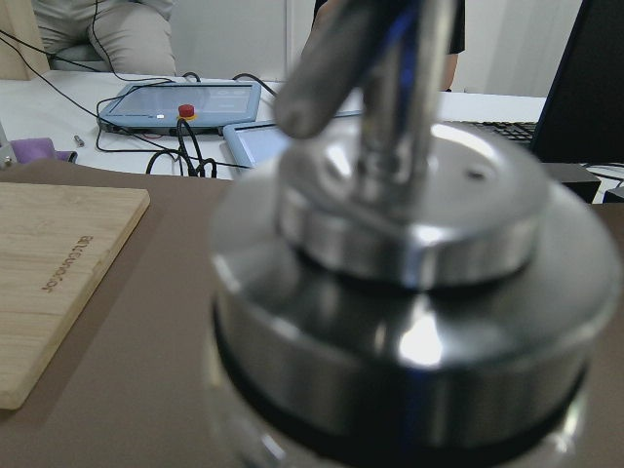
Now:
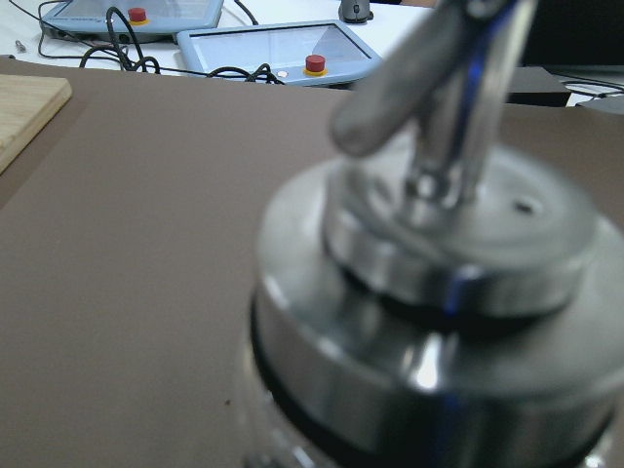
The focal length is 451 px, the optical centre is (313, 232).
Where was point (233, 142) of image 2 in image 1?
hidden
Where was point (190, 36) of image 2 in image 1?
[235, 130]
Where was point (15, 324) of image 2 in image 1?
[132, 444]
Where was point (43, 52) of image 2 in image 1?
[100, 146]
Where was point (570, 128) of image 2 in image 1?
[611, 224]
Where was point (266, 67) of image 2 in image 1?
hidden
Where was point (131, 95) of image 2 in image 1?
[202, 202]
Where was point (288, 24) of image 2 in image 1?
hidden
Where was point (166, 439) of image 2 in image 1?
out of view
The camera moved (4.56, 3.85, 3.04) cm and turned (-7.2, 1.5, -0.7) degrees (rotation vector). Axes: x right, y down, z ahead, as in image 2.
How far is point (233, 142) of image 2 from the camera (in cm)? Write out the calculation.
Same point in image 1: hidden, so can't triangulate
Depth by eye ~ 37.5 cm
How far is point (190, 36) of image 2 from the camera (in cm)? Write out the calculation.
Same point in image 1: (235, 130)
Lens distortion: small
Without the rotation = (235, 130) rotated by (7.2, -1.5, 0.7) degrees = (221, 67)
Disparity in x = 221 - 190 = 31 px
Pixels from centre = 221 - 313 = -92 px
Depth = (focal length * move right - pixels from centre * move ahead) / disparity = (451 * 4.56 - (-92) * 3.04) / 31 = (2056.56 - (-279.68)) / 31 = 2336.24 / 31 = 75.4 cm
